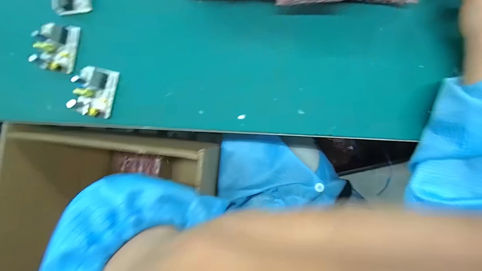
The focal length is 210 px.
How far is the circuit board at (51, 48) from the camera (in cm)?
36.1
